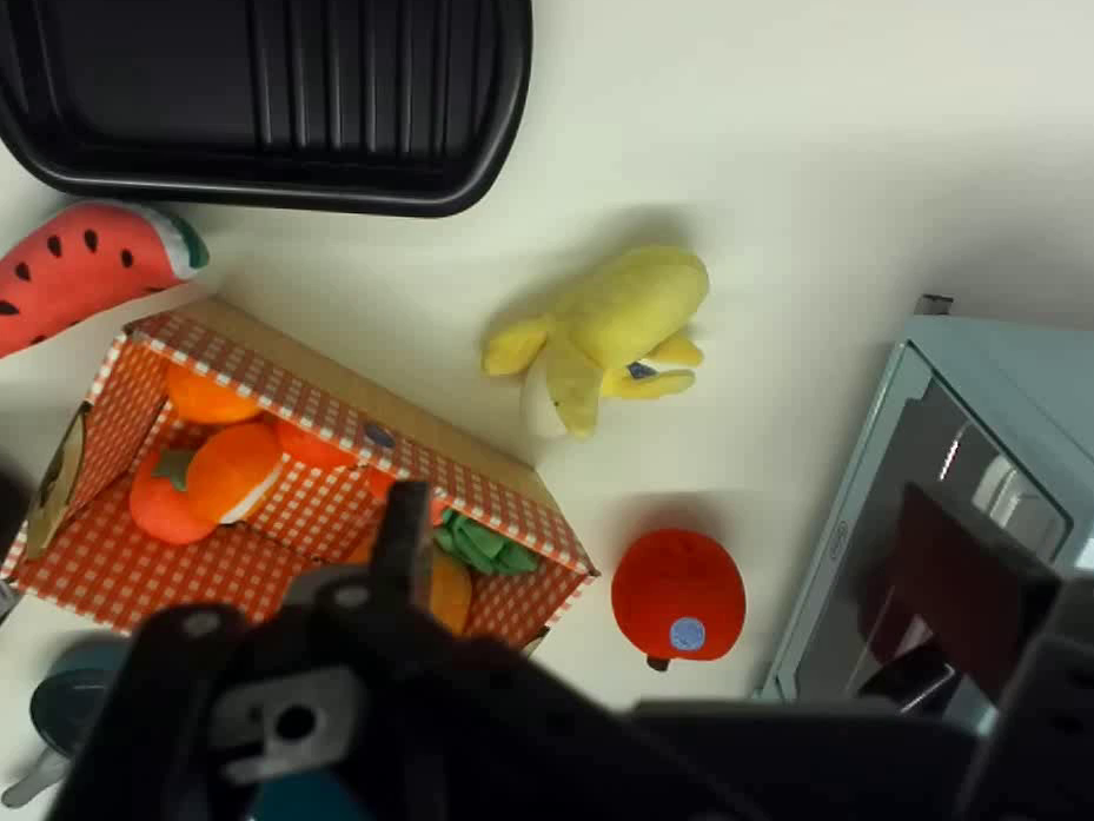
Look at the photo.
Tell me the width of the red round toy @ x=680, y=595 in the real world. 8.0 cm
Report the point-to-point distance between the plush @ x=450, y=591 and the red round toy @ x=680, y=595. 13.4 cm
